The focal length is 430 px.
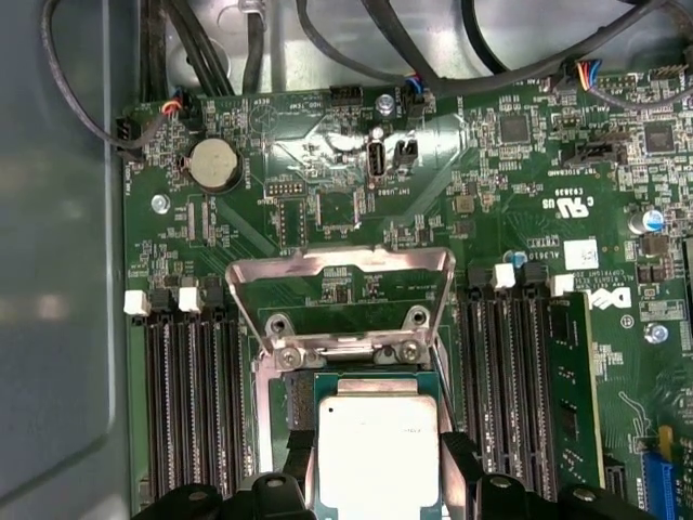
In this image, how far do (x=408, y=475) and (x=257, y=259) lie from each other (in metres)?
0.097

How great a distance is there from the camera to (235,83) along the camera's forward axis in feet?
0.643

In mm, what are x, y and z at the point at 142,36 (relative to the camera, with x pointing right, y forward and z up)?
(-93, 194, 105)

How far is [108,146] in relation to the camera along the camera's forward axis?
6.69 inches

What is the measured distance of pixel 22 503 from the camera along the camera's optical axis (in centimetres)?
11.9

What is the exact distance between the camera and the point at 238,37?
198 mm

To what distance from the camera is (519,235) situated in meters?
0.171

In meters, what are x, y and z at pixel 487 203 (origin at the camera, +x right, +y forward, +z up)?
(0.057, 0.172, 0.025)

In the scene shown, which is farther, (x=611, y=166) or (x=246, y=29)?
(x=246, y=29)

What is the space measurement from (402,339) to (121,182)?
0.431 ft

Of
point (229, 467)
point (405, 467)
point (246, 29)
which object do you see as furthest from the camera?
point (246, 29)

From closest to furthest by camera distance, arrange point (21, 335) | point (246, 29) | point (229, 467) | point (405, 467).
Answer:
point (21, 335), point (405, 467), point (229, 467), point (246, 29)

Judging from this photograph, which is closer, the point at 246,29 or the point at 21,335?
the point at 21,335

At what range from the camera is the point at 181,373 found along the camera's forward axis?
6.63 inches

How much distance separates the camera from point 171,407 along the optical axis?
16.8cm

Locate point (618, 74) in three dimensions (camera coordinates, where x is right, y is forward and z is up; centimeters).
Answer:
(11.3, 17.4, 7.9)

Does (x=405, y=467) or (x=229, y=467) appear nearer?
(x=405, y=467)

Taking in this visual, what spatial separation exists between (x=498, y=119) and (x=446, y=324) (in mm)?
86

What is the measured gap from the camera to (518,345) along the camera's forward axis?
0.540ft

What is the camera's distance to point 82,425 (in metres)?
0.147

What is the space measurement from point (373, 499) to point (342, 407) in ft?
0.106

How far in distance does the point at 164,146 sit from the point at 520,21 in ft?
0.544

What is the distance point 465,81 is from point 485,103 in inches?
0.61
